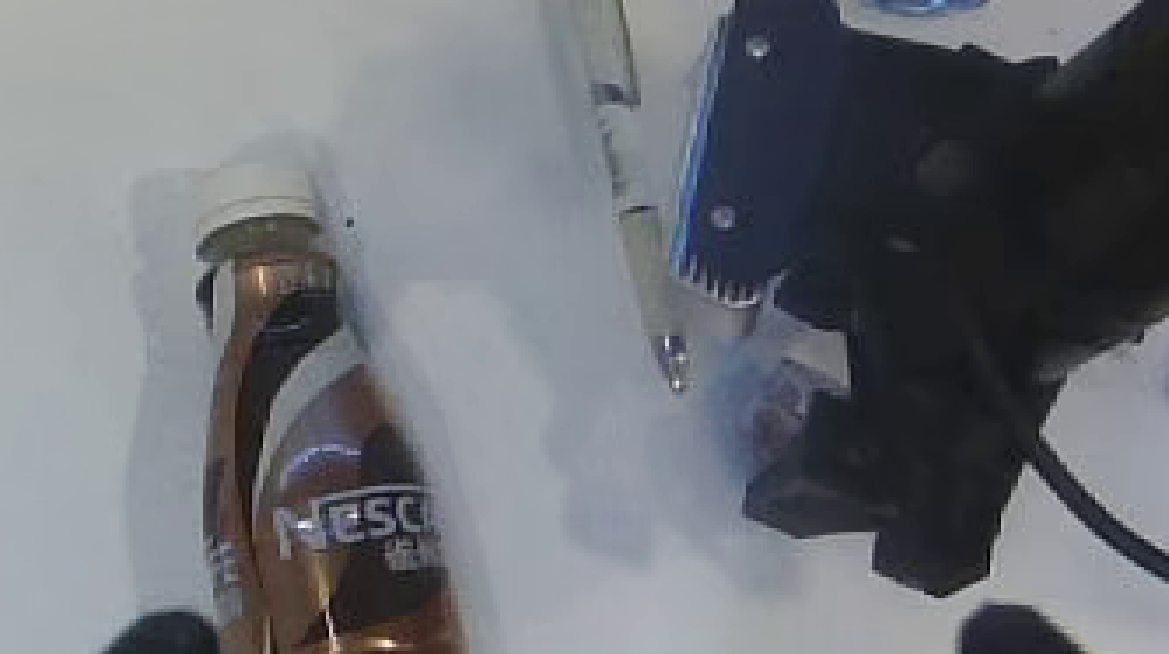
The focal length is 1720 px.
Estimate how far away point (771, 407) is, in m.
0.495
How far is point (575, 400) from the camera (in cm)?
49.3
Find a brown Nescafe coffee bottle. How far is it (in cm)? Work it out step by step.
Location: (334, 599)
Edges: (205, 501), (413, 455)
Span in the image = √((413 − 205)² + (501 − 455)²) = 213 px
Actual span ≈ 5.2 cm
Depth = focal length × actual span ÷ span in the image = 1720 × 5.2 ÷ 213 = 42.0 cm
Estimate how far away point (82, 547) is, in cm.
45.1
